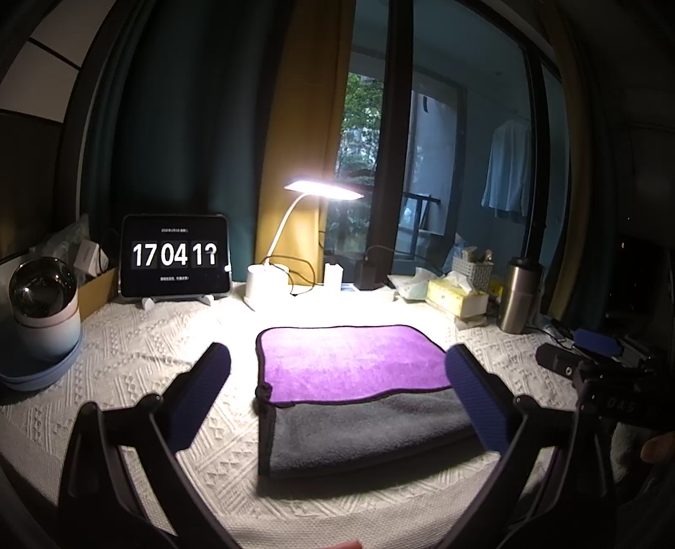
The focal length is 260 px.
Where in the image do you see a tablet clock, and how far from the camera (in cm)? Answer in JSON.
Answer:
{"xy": [175, 260], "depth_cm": 46.3}

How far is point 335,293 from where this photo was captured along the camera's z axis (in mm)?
581

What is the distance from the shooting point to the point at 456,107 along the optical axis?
6.634 feet

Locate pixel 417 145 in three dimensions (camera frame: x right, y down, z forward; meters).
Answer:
(0.966, -1.512, 2.700)

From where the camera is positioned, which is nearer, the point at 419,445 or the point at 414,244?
the point at 419,445

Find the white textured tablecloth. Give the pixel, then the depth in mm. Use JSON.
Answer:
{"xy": [139, 362], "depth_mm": 262}

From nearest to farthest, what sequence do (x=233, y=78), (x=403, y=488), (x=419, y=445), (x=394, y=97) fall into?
(x=403, y=488)
(x=419, y=445)
(x=233, y=78)
(x=394, y=97)

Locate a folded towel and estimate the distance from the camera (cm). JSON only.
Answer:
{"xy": [349, 362], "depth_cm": 35.9}

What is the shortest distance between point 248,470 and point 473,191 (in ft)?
8.348

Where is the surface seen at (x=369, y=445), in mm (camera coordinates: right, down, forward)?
(30, 155, 194)

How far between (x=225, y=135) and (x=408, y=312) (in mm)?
577

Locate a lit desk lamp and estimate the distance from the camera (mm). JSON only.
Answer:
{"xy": [325, 189], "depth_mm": 415}

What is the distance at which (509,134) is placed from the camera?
1.507 m

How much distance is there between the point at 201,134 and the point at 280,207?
0.842 feet

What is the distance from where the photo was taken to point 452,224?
2335mm

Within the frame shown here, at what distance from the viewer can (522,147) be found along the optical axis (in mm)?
1408

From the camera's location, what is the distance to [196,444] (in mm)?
181

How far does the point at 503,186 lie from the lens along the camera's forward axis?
1665mm

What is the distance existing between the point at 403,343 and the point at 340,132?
46.2 cm

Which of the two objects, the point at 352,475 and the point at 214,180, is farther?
the point at 214,180

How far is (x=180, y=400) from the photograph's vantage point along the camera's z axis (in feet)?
0.220
